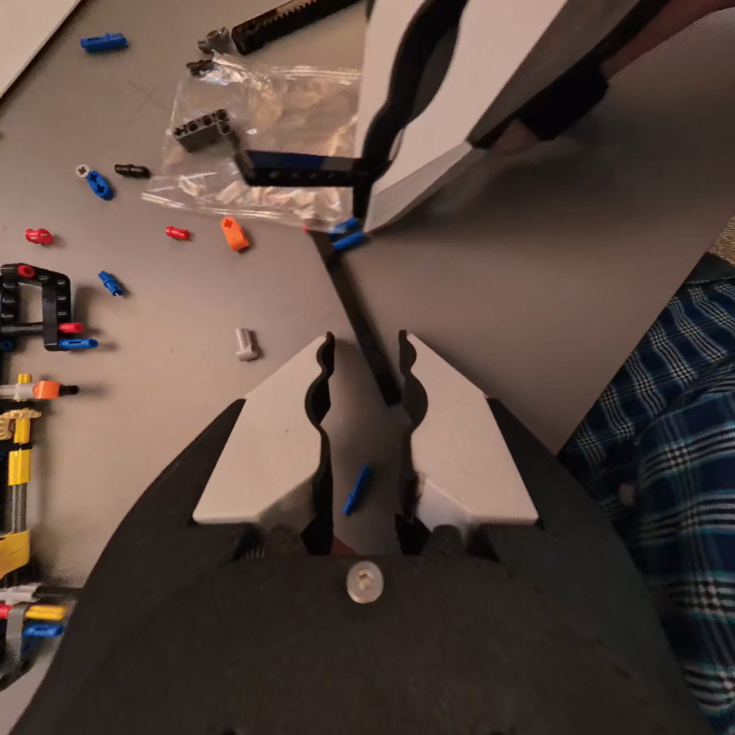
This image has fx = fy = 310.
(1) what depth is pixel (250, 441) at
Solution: 7.9 cm.
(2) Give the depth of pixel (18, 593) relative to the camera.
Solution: 14.5 cm.
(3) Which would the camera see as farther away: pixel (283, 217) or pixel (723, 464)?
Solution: Pixel (283, 217).
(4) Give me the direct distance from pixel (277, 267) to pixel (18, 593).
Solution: 19.8 cm.
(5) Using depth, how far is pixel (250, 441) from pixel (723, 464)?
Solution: 13.5 cm.
